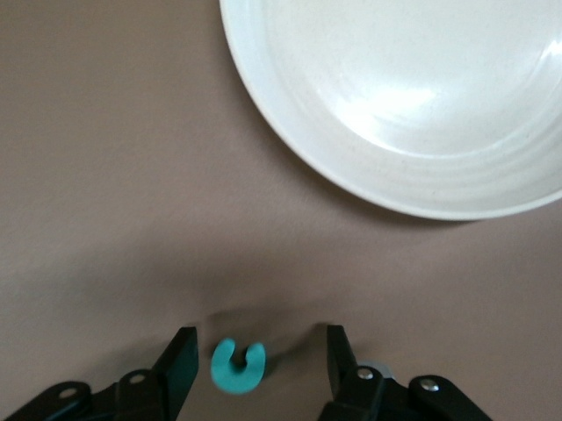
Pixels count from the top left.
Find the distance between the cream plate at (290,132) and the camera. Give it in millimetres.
143 mm from the camera.
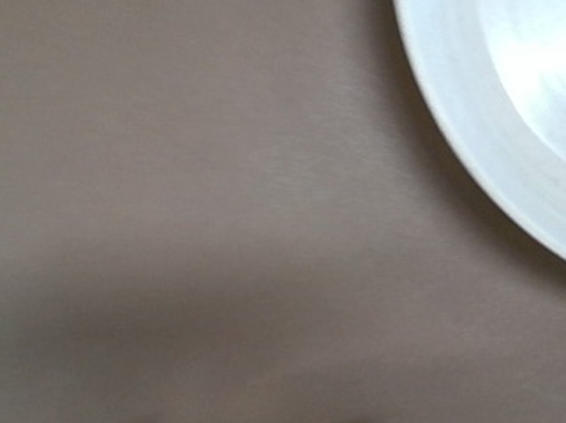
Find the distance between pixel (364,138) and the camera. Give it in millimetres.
209 mm from the camera.
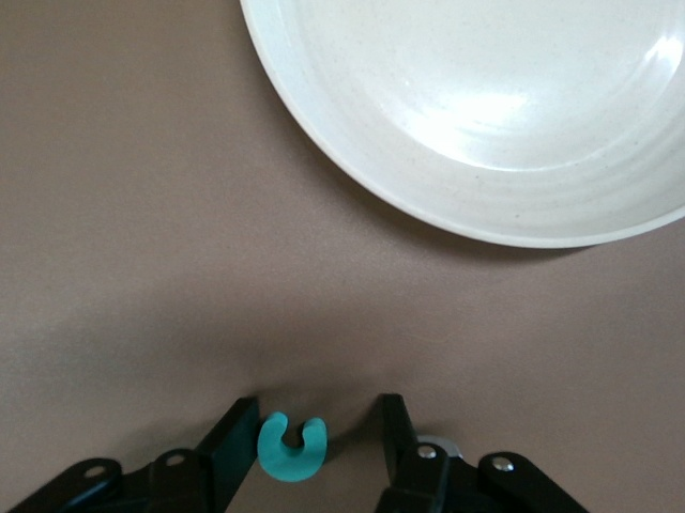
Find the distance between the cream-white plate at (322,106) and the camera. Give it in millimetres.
139 mm from the camera.
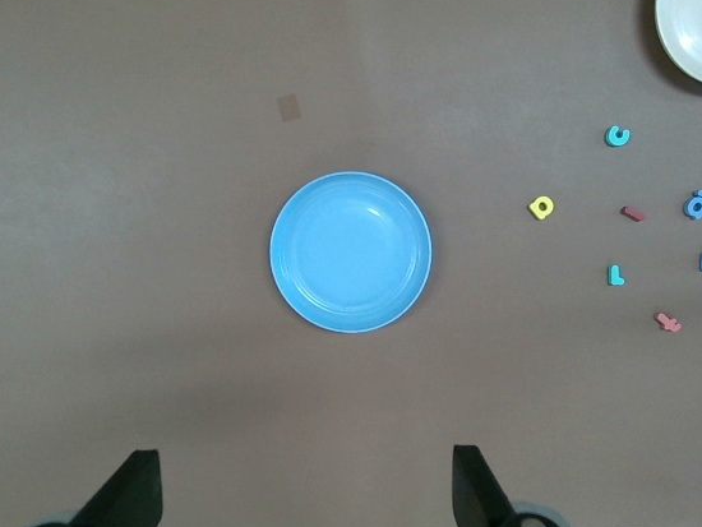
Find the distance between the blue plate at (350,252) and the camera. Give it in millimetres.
622 mm from the camera.
